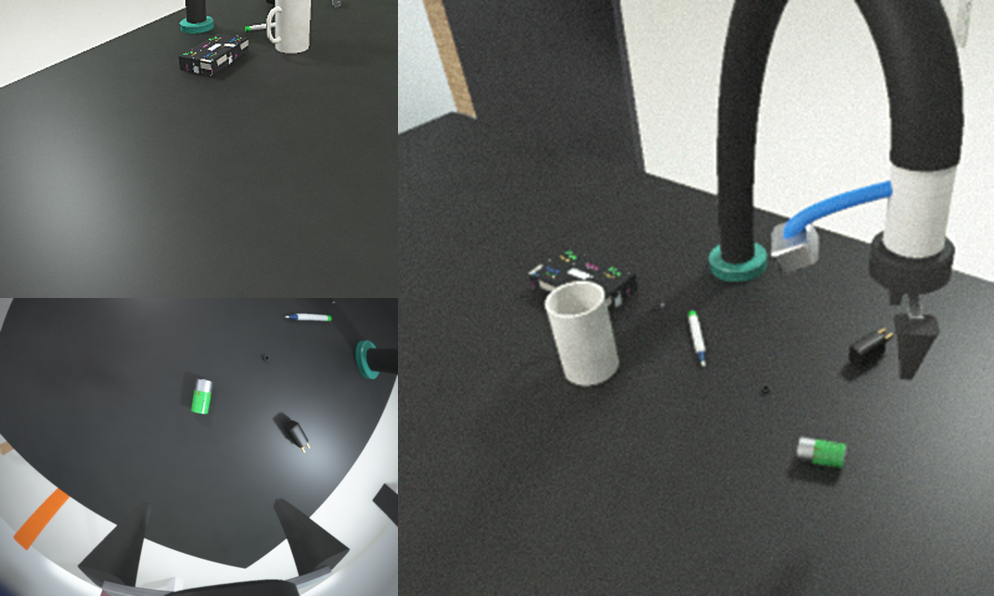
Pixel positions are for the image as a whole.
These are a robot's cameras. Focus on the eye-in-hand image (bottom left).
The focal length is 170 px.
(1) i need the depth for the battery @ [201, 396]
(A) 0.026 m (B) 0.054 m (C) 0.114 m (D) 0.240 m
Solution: D
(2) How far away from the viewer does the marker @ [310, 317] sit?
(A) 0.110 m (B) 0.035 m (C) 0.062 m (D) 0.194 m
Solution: D
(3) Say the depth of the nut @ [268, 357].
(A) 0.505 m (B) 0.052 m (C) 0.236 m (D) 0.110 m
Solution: C
